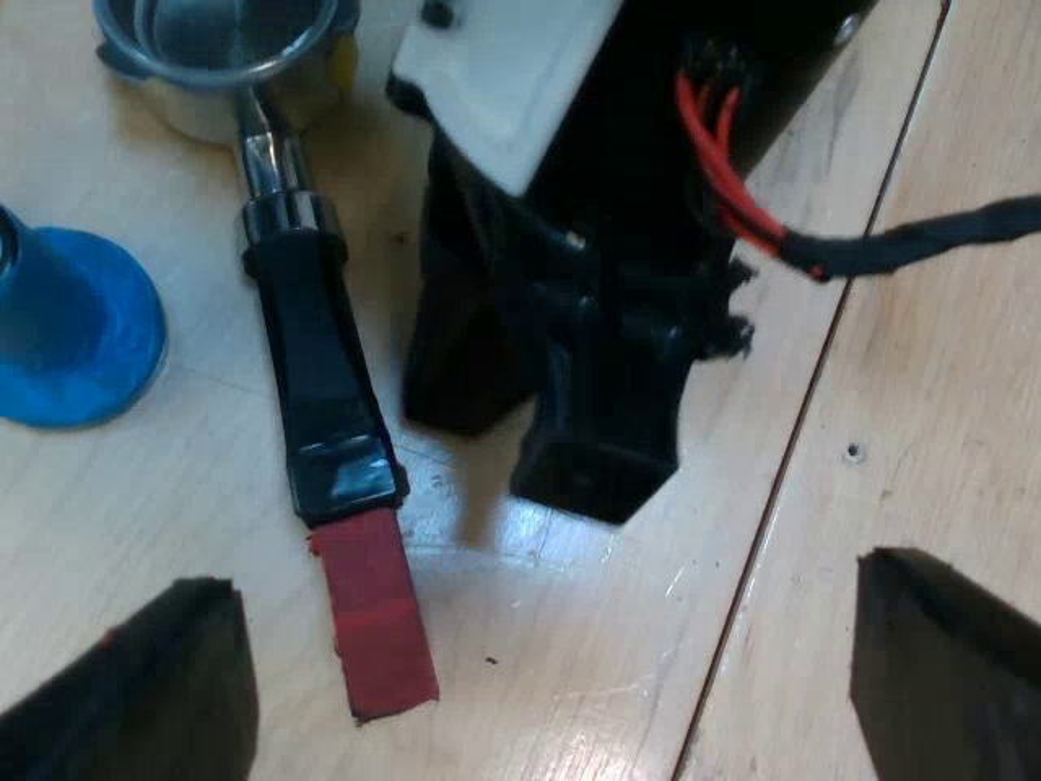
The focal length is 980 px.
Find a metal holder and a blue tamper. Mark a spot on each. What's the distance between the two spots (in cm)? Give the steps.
Metal holder: at (228, 49), depth ≈ 24.6 cm
Blue tamper: at (64, 324), depth ≈ 22.0 cm
Gap across the image ≈ 7.6 cm
Depth gap = 24.6 - 22.0 = 2.6 cm
Total distance = √(gap across the image² + depth gap²) = √(7.6² + 2.6²) = 8.0 cm
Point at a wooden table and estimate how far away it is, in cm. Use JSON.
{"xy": [927, 422], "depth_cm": 28.3}
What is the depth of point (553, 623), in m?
0.26
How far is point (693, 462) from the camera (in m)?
0.27
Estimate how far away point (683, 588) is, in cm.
26.7
